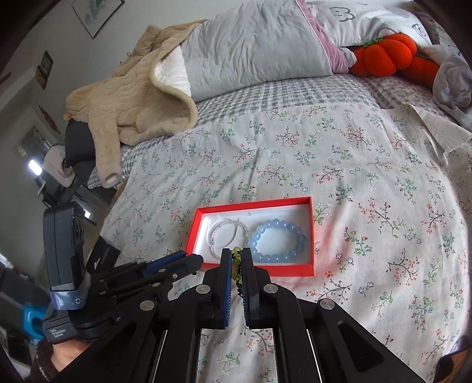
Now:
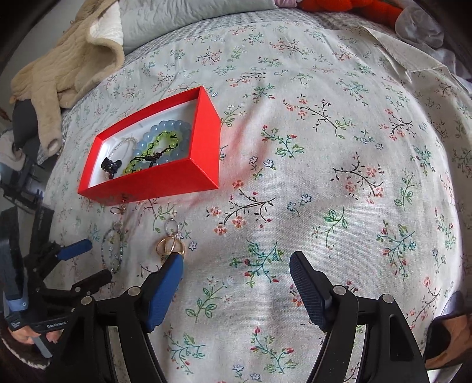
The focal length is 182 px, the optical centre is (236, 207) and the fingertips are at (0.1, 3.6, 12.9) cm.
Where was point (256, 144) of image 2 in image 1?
[340, 243]
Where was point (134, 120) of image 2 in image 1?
[242, 207]
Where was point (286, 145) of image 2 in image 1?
[360, 246]
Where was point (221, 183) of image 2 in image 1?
[316, 271]
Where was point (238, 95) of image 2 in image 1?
[324, 194]
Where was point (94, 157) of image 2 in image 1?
[197, 227]
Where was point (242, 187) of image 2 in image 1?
[332, 277]
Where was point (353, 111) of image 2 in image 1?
[405, 210]
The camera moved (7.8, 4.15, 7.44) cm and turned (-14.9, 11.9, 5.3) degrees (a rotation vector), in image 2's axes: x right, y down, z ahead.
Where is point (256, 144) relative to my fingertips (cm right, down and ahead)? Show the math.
Match in image 1: (340, 243)
Lens distortion: too large to triangulate
Depth by eye ~ 17.9 cm
Right of the camera ~ 2.0 cm
Down from the camera ~ -6.5 cm
Offset = (right, down, depth) - fingertips = (2.0, -6.5, 17.9) - (0.1, 3.6, 12.9) = (1.9, -10.1, 5.0) cm
Is that point where the fingertips would close? no
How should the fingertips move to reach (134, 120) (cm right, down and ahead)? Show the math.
Match in image 1: (242, 207)
Lens distortion: too large to triangulate
Depth by eye ~ 18.1 cm
Right of the camera ~ -12.7 cm
Down from the camera ~ -10.8 cm
Offset = (right, down, depth) - fingertips = (-12.7, -10.8, 18.1) - (0.1, 3.6, 12.9) = (-12.8, -14.4, 5.2) cm
Is that point where the fingertips would close? no
